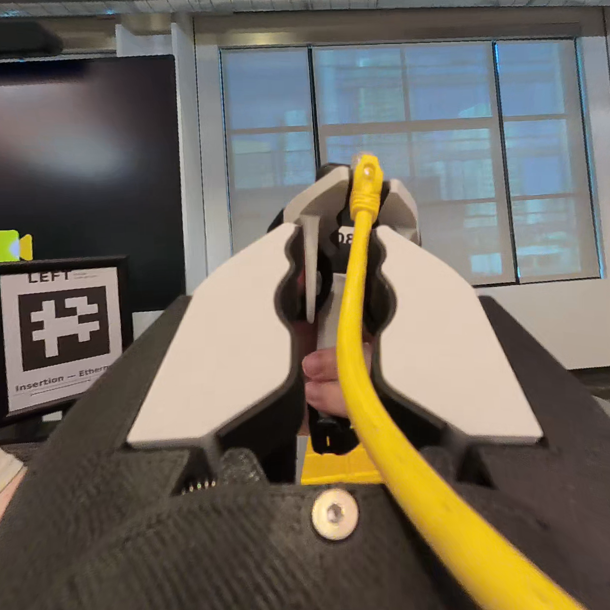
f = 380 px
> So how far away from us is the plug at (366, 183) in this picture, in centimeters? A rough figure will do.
14 cm
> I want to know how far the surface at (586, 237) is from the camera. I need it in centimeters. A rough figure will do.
287 cm
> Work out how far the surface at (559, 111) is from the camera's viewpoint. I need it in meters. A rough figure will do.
2.77 m
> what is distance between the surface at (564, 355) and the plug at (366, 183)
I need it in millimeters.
3472 mm
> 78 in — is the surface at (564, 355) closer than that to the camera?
nope
